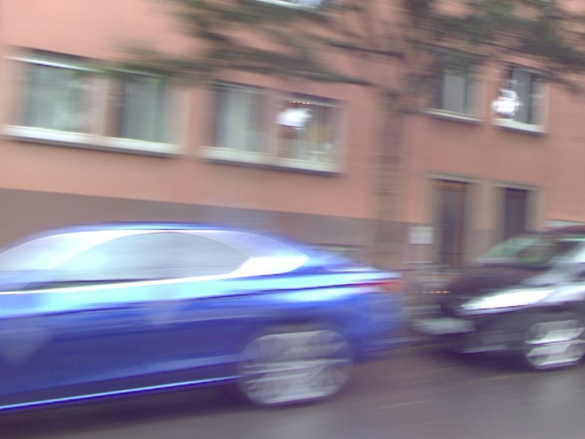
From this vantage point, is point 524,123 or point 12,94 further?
point 524,123

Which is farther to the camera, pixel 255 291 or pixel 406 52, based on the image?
pixel 406 52

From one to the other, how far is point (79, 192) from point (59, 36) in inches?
96.7

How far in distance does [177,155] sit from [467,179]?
20.5 feet

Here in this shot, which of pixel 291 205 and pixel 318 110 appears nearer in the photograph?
pixel 291 205

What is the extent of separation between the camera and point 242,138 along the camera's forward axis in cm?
1218

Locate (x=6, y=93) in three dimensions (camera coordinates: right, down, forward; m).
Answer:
(-4.47, -1.91, 10.51)

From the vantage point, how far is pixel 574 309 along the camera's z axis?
258 inches

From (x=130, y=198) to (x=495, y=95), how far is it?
815 cm

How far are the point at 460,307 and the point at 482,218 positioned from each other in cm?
754

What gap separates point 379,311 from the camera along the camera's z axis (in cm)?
564

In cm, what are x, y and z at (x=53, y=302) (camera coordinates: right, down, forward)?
(-161, 54, 454)

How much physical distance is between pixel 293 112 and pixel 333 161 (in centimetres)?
430

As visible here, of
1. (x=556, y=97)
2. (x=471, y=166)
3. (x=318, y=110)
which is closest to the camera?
(x=471, y=166)

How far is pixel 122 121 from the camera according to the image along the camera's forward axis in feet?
51.9

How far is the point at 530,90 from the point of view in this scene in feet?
52.2

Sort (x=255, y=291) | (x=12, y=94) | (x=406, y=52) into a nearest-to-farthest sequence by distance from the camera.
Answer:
(x=255, y=291)
(x=406, y=52)
(x=12, y=94)

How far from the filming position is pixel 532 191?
1431 centimetres

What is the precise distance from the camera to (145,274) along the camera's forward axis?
16.0 ft

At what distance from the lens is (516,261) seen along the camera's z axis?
7.05m

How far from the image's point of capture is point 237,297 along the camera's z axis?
16.6 feet

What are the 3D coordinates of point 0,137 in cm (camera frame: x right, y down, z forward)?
(-452, -123, 1045)

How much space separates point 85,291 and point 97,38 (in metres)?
7.38
